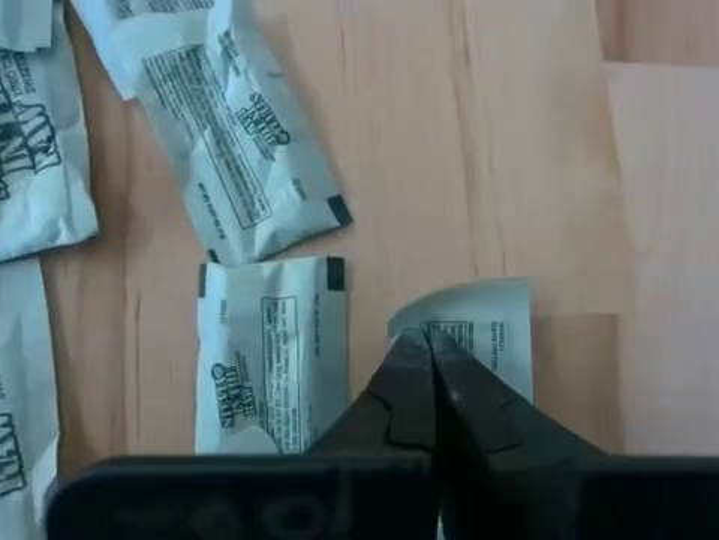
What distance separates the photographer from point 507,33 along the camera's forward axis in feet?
0.396

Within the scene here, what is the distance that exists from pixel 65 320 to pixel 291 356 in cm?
4.5

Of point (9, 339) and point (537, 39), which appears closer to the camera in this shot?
point (9, 339)

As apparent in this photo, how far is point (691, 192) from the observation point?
0.120 metres

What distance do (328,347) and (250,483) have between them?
0.066m

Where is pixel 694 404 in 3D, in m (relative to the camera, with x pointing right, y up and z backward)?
(0.080, -0.032, -0.111)

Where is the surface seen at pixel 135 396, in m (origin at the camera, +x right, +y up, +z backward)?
(-0.044, -0.025, -0.097)

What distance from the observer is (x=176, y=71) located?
0.106m

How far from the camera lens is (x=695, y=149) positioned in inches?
4.81

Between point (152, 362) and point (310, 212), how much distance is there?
4.4 cm

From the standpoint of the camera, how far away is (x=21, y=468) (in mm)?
91

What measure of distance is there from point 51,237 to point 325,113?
0.202 ft

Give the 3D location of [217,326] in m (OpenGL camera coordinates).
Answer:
(-0.028, -0.011, -0.099)

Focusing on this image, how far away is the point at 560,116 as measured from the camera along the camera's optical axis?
0.119 metres

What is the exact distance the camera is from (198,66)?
0.106 meters

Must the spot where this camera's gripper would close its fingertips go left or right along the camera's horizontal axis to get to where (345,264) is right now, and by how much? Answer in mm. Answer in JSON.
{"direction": "left", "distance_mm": 19}

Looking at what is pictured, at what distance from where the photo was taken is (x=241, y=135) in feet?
0.345

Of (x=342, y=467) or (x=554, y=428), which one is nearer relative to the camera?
(x=342, y=467)

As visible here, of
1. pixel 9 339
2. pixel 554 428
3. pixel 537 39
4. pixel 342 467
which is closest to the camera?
pixel 342 467

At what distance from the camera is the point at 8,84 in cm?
10.1

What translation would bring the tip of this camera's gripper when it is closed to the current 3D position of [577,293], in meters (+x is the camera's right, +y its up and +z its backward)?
(0.035, 0.015, -0.003)

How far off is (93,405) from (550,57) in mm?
131

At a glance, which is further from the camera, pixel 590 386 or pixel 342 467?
pixel 590 386

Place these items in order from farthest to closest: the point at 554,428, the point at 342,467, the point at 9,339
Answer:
1. the point at 9,339
2. the point at 554,428
3. the point at 342,467

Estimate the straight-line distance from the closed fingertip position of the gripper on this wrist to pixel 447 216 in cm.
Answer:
3.3

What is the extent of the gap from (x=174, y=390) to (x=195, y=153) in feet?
0.160
